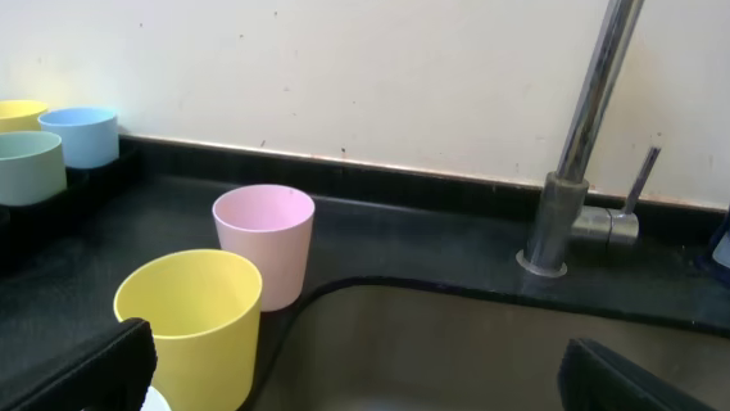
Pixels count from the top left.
Quick check: how far is the tap located at column 590, row 122 from the pink cup located at column 266, row 243? -> My estimate is 0.275 m.
Quick check: how far is point column 403, row 75 from point column 502, row 166? -> My estimate is 0.152 m.
Quick check: how far is point column 577, row 168 from point column 93, row 239? -> My estimate is 0.453 m.
